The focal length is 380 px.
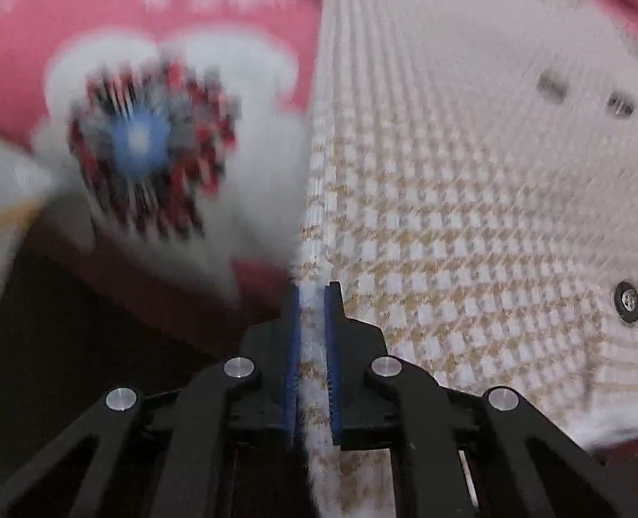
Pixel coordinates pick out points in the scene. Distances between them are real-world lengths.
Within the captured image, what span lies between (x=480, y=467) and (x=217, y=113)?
22.1 cm

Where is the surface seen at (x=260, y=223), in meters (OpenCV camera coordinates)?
(-0.033, -0.020, 0.212)

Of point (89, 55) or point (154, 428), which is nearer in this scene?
point (154, 428)

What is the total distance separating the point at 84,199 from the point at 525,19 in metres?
0.454

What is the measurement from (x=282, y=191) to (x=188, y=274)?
3.86 inches

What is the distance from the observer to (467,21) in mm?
281

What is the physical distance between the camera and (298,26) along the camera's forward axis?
0.260 m

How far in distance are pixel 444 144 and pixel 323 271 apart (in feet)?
0.418

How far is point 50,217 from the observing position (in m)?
0.207

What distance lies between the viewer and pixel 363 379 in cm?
8.2

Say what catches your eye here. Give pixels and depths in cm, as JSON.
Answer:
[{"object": "pink flowered blanket", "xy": [199, 14], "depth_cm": 25.7}]

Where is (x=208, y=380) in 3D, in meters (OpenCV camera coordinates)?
(-0.024, 0.027, 0.078)

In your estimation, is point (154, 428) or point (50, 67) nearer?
point (154, 428)

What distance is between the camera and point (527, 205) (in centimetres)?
19.3

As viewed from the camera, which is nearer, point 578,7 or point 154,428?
point 154,428

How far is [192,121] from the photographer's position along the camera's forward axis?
21.1 cm

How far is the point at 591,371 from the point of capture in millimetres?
142

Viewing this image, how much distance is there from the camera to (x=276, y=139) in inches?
8.34
